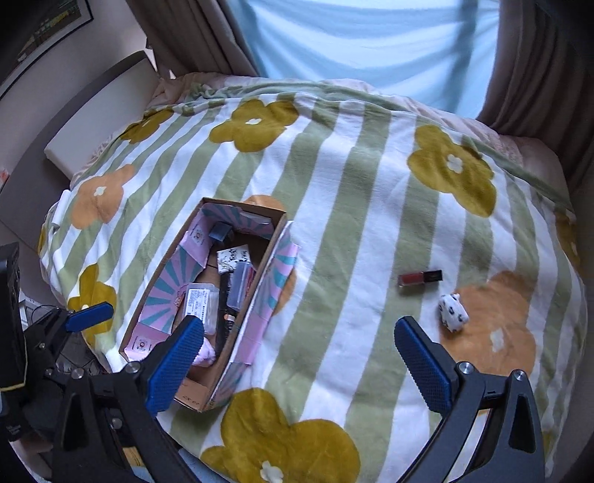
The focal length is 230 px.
The red lipstick @ (419, 278) vs pixel (242, 338): is the first one farther from the camera? Answer yes or no.
=> yes
So how far away from us is the striped blanket @ (334, 207) in this picture?
=> 0.45 m
Could you work out the distance between the striped blanket @ (334, 207) and pixel (455, 264)?
=> 0.27 m
At what distance from the camera does pixel (334, 435) appear?
=> 0.25 m
